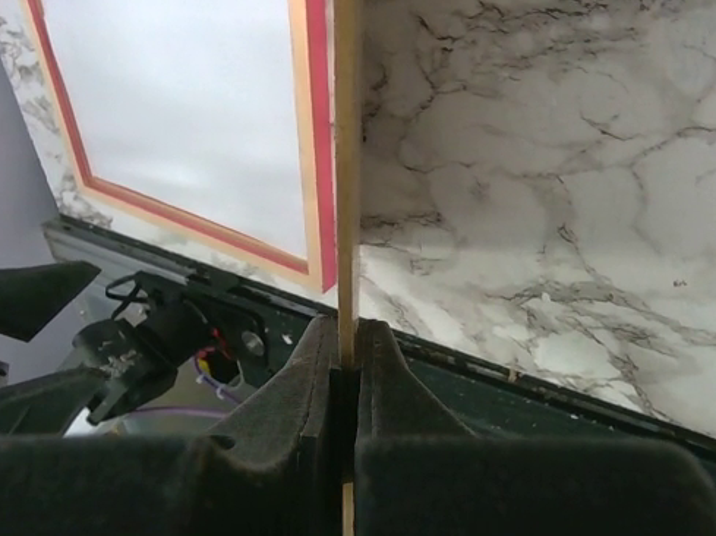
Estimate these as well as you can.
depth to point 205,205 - 54.7 centimetres
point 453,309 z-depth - 43.3 centimetres
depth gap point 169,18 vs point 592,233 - 11.3 centimetres
